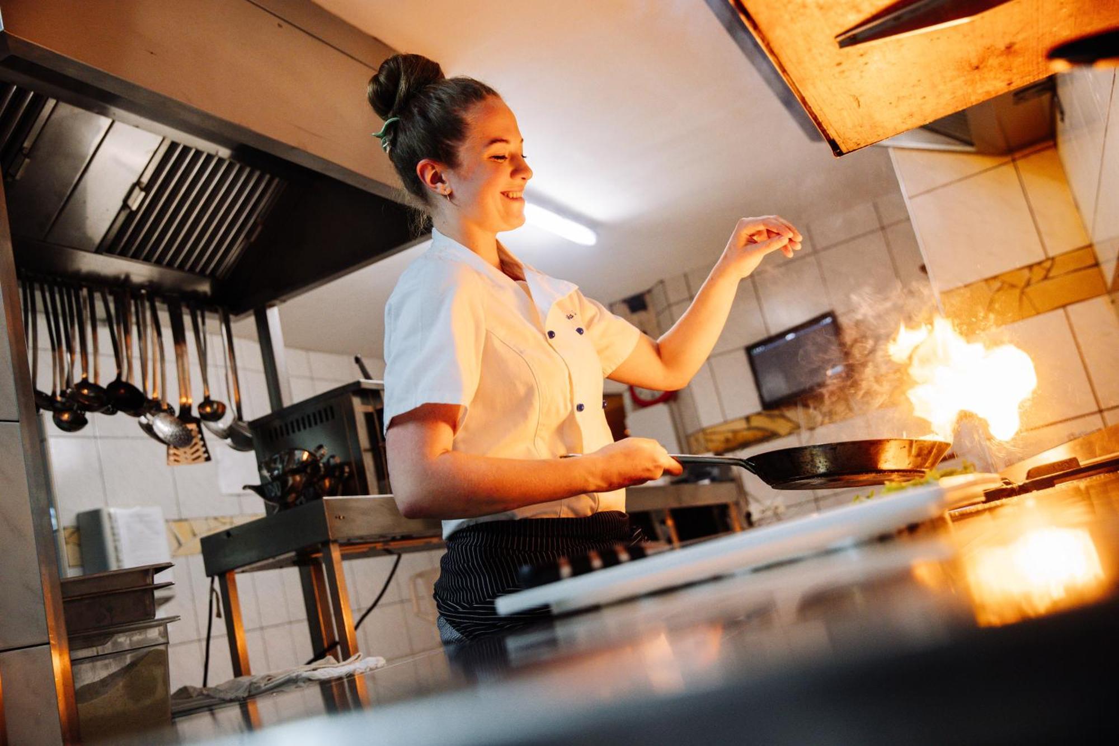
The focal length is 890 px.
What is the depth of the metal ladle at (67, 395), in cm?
212.1
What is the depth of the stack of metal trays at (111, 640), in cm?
143.2
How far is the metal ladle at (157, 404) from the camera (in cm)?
228.1
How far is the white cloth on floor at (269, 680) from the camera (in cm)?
164.1
